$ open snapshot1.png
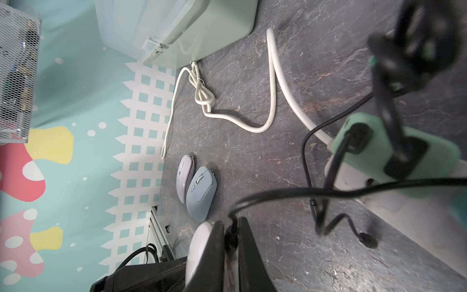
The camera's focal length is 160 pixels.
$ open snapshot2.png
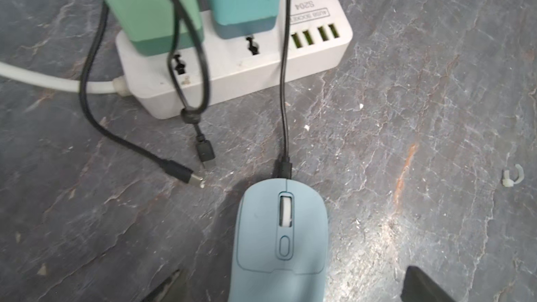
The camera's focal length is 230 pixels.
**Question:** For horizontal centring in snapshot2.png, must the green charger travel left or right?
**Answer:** right

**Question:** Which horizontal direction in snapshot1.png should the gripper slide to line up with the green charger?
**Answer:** right

